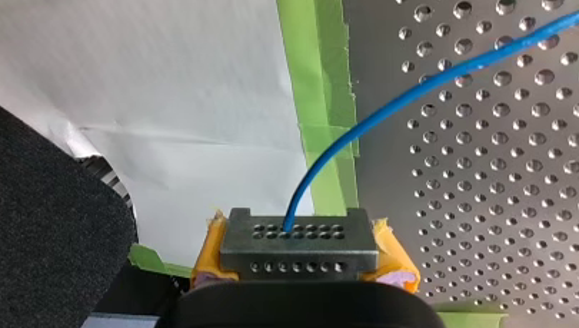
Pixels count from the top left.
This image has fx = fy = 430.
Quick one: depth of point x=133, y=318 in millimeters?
Approx. 513 millimetres.
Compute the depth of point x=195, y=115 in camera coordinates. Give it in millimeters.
Approx. 364 millimetres.
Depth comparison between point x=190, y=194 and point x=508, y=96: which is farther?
Point x=190, y=194.
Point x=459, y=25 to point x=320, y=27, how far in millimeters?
Approx. 77 millimetres.
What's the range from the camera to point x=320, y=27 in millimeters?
Approx. 260 millimetres.
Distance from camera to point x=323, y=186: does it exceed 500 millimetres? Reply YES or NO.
NO.
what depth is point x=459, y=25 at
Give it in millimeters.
Approx. 229 millimetres.
